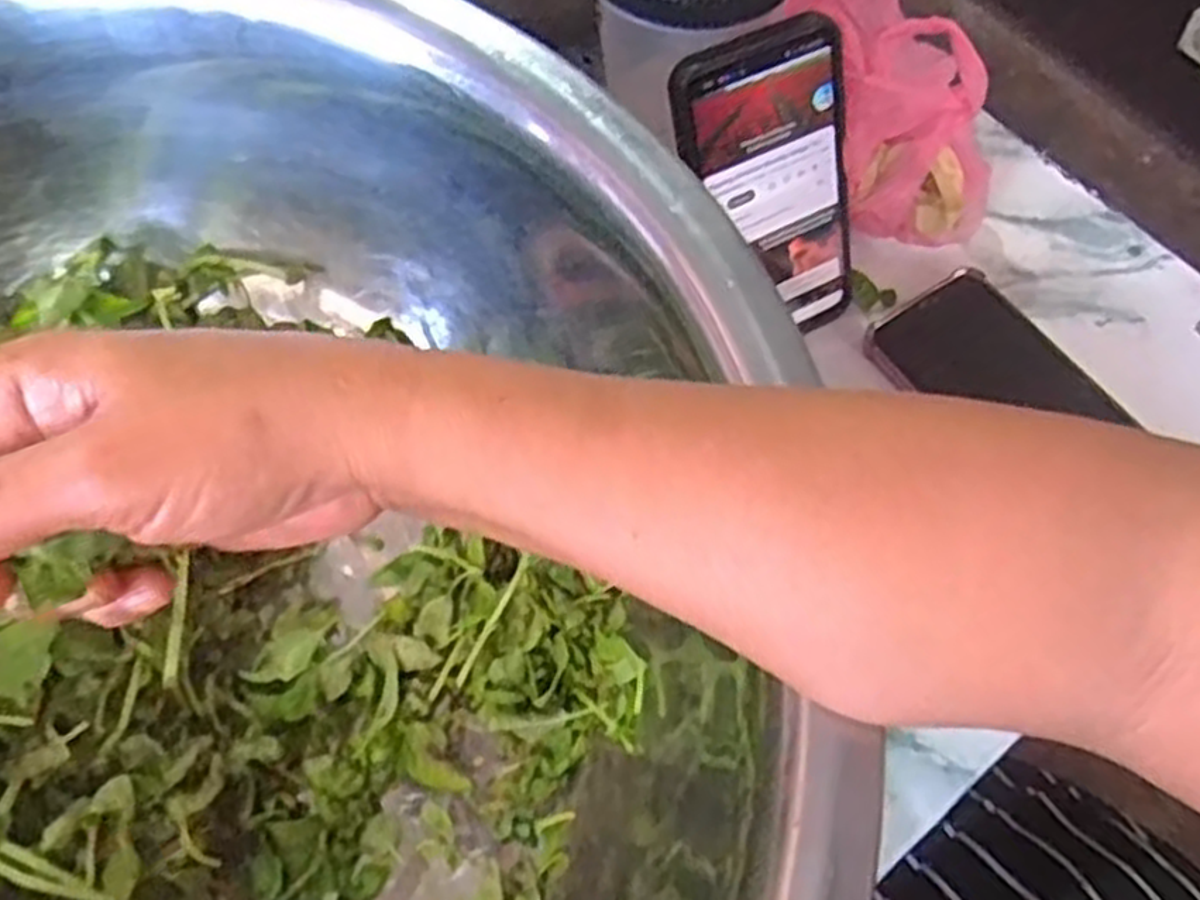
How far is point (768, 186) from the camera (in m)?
0.465
